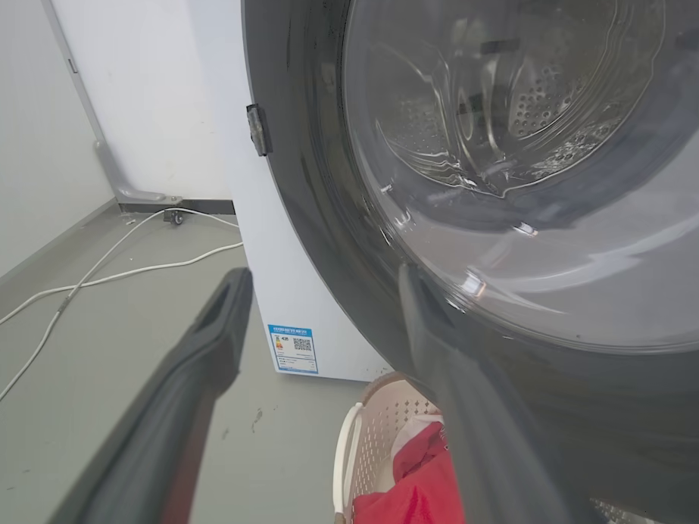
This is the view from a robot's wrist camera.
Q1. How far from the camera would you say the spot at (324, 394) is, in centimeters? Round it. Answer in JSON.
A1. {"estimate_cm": 62}

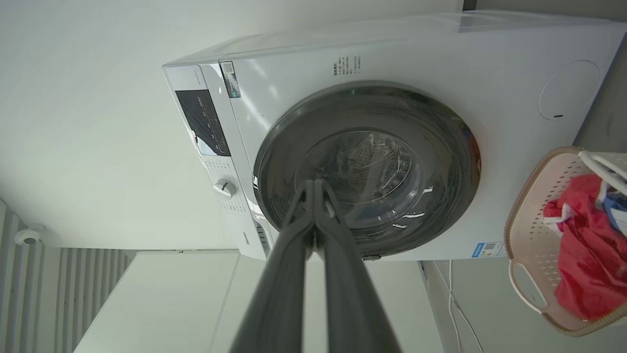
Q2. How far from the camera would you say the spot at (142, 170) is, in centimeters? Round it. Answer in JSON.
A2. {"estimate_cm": 142}

